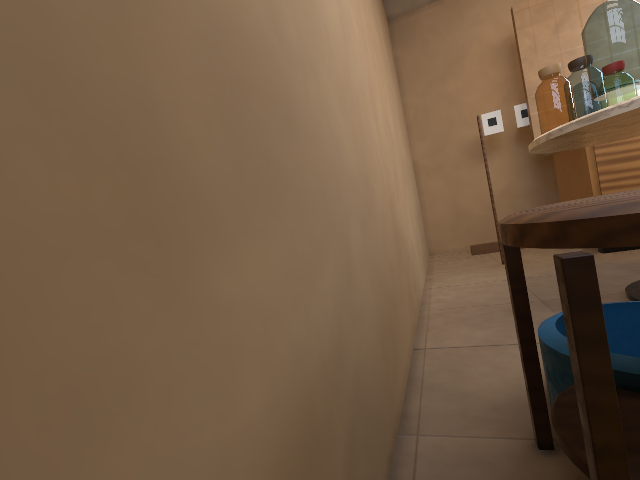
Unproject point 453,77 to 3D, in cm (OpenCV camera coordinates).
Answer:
(153.7, -187.0, 383.3)

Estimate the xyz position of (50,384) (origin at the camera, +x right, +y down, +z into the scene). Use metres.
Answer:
(-0.132, 0.071, 0.163)

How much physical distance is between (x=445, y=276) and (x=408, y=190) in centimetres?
76.1

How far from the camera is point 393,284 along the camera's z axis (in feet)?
3.891

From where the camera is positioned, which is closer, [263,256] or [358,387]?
[263,256]

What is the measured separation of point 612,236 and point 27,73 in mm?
520

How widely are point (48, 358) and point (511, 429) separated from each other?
3.106 ft

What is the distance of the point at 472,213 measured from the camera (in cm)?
389.0

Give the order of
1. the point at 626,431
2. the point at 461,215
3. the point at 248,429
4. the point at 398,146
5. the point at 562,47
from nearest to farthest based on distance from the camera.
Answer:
the point at 248,429
the point at 626,431
the point at 398,146
the point at 562,47
the point at 461,215

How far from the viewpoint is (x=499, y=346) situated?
1247 millimetres

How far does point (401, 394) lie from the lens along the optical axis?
989 millimetres

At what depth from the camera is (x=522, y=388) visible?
0.951 m

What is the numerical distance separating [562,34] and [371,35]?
2302 mm

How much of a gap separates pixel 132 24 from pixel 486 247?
373.8 cm

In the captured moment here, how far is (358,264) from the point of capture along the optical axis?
0.766 m

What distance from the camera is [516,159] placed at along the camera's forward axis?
369.6 centimetres

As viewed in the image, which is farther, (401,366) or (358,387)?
(401,366)

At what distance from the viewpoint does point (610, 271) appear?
196.6cm

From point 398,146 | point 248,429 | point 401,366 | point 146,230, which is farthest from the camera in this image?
point 398,146

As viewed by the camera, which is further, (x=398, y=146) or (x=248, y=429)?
(x=398, y=146)

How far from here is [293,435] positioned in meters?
0.369

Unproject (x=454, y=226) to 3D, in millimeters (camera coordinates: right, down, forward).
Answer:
(1602, -161, 3967)

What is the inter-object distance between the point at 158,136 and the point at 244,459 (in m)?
0.276
